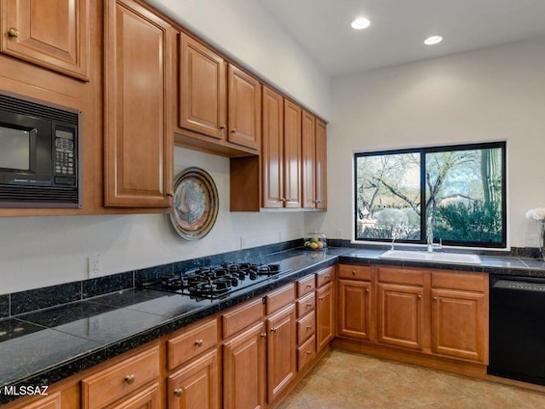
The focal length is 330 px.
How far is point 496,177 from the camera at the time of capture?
343 cm

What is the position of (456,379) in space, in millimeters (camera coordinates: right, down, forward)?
(1608, 1527, 2899)

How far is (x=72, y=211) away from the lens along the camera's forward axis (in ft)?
4.61

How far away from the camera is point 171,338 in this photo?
148cm

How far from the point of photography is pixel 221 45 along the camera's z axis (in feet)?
7.34

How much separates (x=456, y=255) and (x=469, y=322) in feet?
2.44

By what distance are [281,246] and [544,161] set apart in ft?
8.77

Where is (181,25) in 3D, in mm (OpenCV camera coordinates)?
(-538, -1062, 1980)

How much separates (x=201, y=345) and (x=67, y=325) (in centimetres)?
60

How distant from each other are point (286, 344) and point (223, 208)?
1.19m

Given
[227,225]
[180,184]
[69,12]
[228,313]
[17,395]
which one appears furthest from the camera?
[227,225]

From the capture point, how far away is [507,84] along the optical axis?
3.28 m

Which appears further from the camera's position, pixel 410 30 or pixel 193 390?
pixel 410 30

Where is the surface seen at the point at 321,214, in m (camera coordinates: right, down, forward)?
(0.62, 0.13, 4.17)

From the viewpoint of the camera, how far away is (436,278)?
2995 millimetres

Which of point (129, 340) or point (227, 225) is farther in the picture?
point (227, 225)

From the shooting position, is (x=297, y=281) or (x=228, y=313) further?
(x=297, y=281)

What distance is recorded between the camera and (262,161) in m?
2.80

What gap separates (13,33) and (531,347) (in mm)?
3770

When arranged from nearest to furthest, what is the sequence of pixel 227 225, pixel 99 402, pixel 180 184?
pixel 99 402 → pixel 180 184 → pixel 227 225

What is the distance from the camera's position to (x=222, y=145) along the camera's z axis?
234 cm

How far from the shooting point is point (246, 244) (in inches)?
121

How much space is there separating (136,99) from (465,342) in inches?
125
